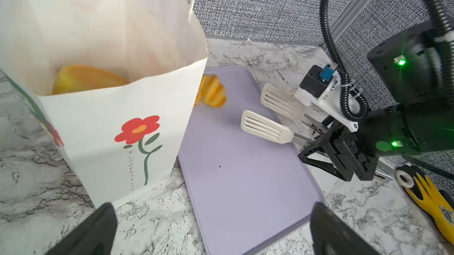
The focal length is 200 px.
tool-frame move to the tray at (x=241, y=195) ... right 0.060 m, down 0.228 m, forward 0.192 m
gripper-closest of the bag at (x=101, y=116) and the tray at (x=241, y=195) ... the bag
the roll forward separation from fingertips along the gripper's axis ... 0.339 m
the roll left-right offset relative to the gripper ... right 0.008 m
